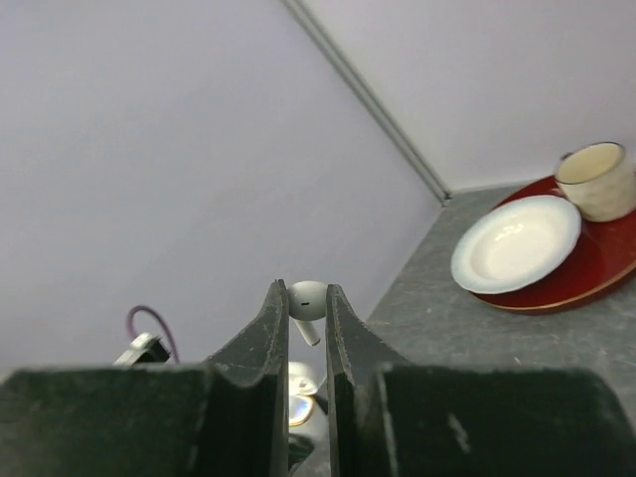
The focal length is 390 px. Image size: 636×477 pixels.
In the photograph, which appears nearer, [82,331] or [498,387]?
[498,387]

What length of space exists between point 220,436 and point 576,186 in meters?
0.64

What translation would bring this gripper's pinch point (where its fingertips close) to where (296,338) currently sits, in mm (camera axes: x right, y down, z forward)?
(-40, 192, 685)

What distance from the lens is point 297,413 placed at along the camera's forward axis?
0.816ft

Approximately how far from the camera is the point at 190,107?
73.6 centimetres

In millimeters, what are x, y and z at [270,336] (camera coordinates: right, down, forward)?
(-11, 23, 94)

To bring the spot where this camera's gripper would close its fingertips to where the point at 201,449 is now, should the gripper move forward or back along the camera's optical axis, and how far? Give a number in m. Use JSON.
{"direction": "back", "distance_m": 0.113}

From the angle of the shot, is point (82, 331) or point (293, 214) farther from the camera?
point (293, 214)

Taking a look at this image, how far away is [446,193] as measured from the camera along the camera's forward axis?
0.99 meters

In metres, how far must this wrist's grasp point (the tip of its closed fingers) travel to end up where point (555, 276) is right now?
0.54

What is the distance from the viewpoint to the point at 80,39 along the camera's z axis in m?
0.65

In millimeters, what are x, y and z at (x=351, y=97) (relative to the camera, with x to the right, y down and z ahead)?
(81, -327, 896)

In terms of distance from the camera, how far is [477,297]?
0.61m

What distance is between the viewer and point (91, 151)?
2.167ft

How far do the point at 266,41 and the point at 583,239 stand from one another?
688 millimetres

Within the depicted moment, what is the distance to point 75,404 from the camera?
0.03 meters

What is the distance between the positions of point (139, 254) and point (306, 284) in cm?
63.3

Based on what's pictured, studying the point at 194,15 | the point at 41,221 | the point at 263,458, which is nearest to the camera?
the point at 263,458

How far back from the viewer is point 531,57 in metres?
0.62

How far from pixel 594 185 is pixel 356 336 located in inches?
22.96

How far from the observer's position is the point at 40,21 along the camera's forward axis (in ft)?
2.06

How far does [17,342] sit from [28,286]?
89 millimetres

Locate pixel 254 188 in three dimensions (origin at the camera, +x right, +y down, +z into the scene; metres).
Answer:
(-0.125, -0.104, 0.794)

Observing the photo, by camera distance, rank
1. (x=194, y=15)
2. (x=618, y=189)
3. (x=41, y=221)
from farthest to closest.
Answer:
(x=194, y=15)
(x=41, y=221)
(x=618, y=189)

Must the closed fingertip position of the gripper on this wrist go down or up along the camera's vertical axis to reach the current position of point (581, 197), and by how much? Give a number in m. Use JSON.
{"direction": "up", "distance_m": 0.082}

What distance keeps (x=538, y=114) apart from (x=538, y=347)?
414 mm

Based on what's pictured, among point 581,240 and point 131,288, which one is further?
point 131,288
